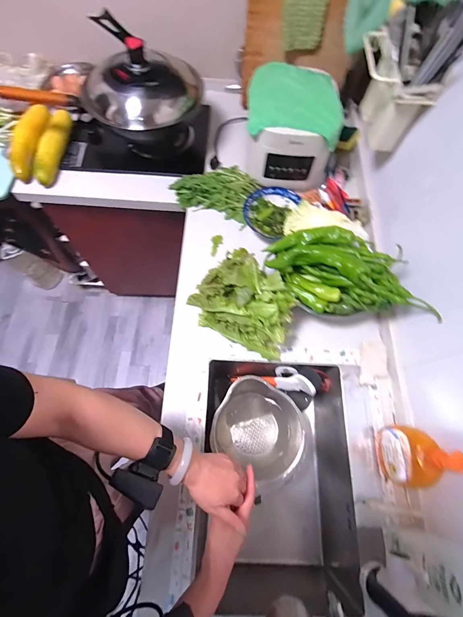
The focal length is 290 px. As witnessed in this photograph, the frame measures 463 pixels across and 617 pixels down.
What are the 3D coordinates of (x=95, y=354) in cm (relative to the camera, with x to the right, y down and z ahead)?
(-65.8, 22.1, 141.6)

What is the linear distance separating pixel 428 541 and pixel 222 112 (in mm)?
1267

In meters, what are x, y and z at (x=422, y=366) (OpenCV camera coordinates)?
(0.513, 0.156, 0.786)

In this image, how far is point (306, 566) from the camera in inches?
26.58

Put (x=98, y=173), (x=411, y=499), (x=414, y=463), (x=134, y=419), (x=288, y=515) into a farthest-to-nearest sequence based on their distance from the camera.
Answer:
(x=98, y=173), (x=288, y=515), (x=411, y=499), (x=414, y=463), (x=134, y=419)

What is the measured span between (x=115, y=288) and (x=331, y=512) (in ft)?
4.133

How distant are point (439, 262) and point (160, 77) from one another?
898 mm

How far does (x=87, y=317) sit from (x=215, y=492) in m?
1.274

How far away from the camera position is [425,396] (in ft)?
2.495

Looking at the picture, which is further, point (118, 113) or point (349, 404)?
point (118, 113)

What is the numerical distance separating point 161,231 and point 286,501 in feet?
2.939

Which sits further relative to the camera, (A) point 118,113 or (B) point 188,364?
(A) point 118,113

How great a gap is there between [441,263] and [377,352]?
0.358 meters

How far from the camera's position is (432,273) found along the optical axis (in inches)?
32.64

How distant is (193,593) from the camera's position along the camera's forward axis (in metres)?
0.408

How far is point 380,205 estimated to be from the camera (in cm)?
84.7

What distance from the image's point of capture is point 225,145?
3.312ft

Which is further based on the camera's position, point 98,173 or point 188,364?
point 98,173

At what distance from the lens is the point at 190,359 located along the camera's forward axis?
687 millimetres

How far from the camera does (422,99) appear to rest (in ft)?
1.965

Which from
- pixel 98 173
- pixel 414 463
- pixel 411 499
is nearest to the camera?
pixel 414 463

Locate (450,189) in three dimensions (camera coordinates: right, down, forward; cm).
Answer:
(56.8, -30.8, 76.0)

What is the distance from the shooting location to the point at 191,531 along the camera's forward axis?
555mm
